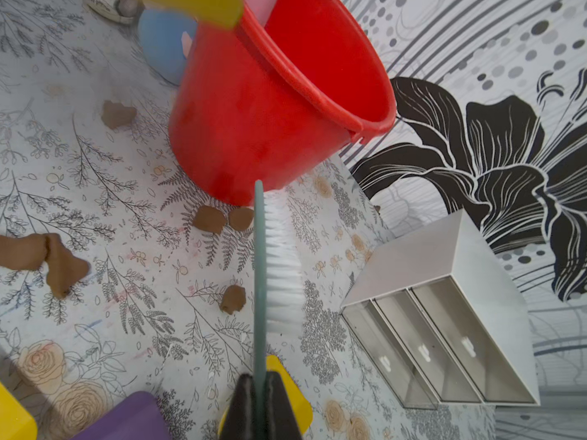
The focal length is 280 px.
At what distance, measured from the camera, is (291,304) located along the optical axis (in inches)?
4.19

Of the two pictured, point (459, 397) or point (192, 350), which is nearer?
point (192, 350)

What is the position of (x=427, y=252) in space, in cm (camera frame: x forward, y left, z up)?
(38.0, -16.7, -3.9)

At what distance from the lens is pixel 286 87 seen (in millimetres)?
204

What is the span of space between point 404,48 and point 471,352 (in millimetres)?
441

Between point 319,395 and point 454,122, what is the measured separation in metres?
0.46

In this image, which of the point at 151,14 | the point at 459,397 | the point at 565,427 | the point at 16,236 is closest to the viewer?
the point at 16,236

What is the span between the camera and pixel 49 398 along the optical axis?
0.17m

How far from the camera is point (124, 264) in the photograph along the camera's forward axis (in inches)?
9.06

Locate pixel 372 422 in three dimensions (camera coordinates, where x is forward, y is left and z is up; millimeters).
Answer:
(349, -95, -232)

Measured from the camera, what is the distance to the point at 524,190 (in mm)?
505

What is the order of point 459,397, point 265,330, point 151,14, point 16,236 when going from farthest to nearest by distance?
point 459,397 > point 151,14 > point 16,236 > point 265,330

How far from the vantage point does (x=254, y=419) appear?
0.08m

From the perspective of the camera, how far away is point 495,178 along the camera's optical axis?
51.8 centimetres

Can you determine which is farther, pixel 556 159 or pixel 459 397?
pixel 556 159

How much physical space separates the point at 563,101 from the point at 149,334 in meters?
0.60

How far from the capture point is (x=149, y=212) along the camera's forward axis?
264 mm

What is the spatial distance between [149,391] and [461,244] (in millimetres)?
363

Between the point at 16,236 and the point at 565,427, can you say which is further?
the point at 565,427

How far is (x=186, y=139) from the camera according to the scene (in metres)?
0.29

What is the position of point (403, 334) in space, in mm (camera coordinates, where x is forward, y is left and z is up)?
(357, -131, -131)

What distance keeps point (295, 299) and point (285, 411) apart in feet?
0.13

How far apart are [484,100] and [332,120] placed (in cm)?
38.6
